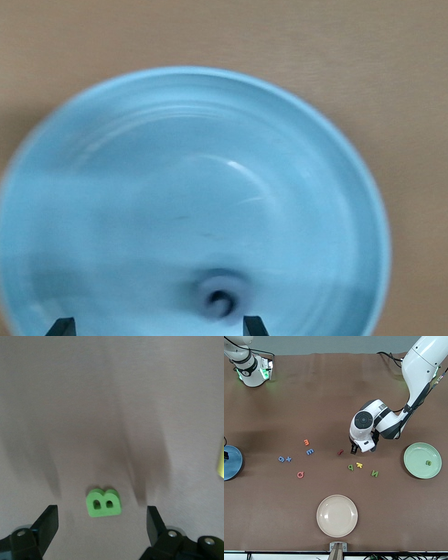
TCP centering move for the small blue letter @ (219, 298): Right by 3.1 centimeters / up by 0.2 centimeters.
the small blue letter @ (219, 298) forward separation from the jaw tips along the tool axis: 3.1 centimeters.
